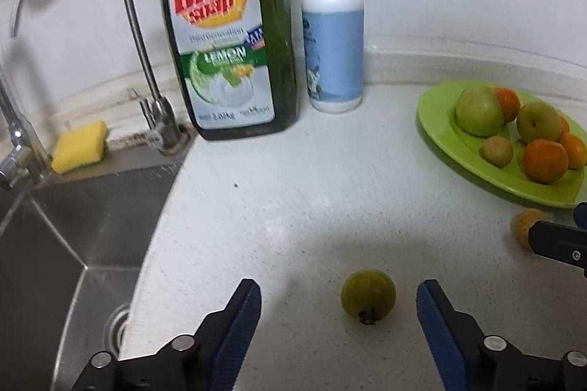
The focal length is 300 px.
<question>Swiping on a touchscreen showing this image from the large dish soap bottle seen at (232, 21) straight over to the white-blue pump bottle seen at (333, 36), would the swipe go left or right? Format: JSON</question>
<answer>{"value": "right"}</answer>
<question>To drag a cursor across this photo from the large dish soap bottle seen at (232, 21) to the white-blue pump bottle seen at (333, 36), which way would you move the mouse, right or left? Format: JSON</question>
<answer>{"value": "right"}</answer>
